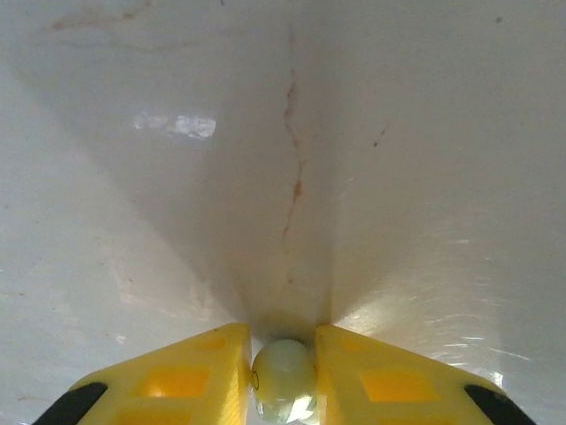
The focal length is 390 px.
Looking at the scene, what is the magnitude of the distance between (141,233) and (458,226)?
0.06 meters

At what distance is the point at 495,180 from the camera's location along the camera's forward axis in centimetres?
5.8

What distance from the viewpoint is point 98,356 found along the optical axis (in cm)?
11.8

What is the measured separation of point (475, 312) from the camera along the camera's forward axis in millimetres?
76

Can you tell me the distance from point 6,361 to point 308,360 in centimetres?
11.0

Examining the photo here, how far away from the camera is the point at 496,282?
7.1cm

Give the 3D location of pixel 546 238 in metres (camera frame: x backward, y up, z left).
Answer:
(-0.063, -0.004, -0.042)

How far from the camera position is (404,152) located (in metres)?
0.06

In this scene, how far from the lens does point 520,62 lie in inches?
1.88

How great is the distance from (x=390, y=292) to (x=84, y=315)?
0.08 meters

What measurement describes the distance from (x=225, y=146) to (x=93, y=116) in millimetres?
23

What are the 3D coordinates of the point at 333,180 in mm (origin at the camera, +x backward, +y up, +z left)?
(-63, 5, -8)

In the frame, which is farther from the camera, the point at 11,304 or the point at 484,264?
the point at 11,304

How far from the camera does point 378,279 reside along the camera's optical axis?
7.6 centimetres

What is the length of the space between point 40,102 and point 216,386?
55 mm

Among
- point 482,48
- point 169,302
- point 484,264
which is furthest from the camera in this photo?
point 169,302

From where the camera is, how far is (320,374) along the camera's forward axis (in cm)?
8.5

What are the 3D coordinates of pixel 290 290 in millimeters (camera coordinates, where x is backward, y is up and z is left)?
(-83, -16, -2)

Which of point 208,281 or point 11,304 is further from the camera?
point 11,304

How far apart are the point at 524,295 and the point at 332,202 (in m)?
0.04

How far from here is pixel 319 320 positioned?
8.8 centimetres

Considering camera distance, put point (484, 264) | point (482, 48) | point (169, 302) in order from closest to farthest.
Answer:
point (482, 48) → point (484, 264) → point (169, 302)

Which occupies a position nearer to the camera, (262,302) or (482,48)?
(482,48)
